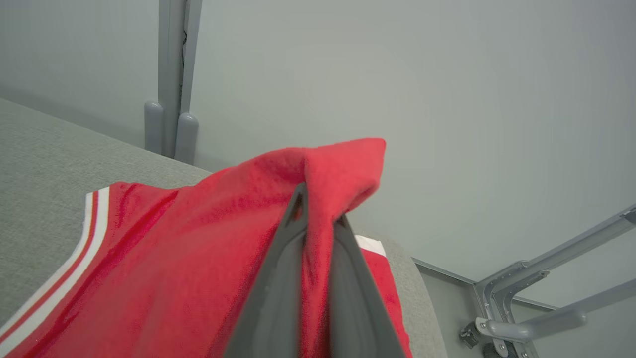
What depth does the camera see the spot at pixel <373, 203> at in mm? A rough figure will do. 659 millimetres
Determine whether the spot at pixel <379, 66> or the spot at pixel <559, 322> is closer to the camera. the spot at pixel <379, 66>
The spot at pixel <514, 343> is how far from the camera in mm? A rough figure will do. 634 millimetres
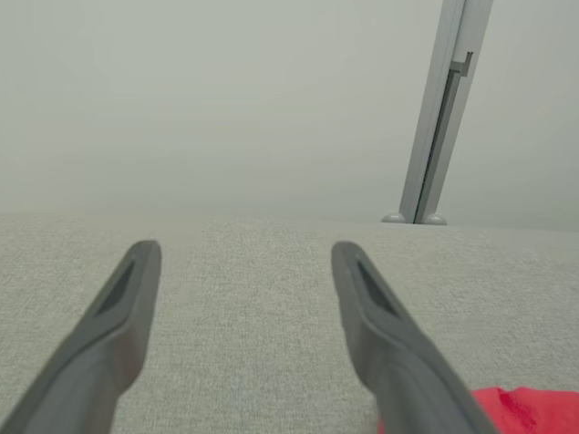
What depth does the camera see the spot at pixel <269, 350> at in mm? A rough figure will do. 276 millimetres
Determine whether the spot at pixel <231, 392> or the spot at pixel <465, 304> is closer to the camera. the spot at pixel <231, 392>
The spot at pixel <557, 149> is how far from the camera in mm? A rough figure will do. 755 millimetres
